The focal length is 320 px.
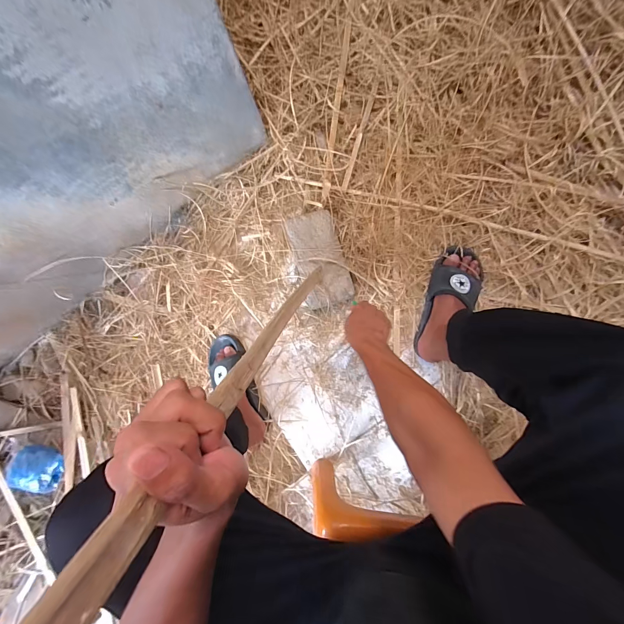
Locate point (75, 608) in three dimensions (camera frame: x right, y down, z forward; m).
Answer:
(-0.083, 0.104, 0.111)

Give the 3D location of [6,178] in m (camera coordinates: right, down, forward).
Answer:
(-0.468, -0.205, 0.488)

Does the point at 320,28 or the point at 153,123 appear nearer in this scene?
the point at 153,123

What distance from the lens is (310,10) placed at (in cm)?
78.2

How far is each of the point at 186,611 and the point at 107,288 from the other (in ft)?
2.60

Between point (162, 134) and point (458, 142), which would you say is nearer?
point (162, 134)

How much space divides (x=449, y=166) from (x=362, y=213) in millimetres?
219

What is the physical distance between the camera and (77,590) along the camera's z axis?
4.46 inches

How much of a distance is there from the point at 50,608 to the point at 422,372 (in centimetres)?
70.7

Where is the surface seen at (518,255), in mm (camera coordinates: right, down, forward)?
(450, -123, 694)

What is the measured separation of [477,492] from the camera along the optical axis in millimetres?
252

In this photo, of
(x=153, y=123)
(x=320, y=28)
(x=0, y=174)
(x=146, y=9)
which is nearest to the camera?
(x=146, y=9)

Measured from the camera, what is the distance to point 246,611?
0.35m

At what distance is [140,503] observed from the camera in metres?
0.15

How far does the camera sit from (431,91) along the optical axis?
2.399 feet

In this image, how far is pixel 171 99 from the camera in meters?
0.54

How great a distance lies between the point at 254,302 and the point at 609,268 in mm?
759

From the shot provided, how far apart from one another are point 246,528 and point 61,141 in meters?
0.62

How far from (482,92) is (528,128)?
0.13m

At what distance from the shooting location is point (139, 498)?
146 millimetres

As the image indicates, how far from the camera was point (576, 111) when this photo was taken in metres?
0.64

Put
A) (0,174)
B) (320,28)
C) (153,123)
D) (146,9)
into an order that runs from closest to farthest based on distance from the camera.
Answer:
(146,9), (0,174), (153,123), (320,28)
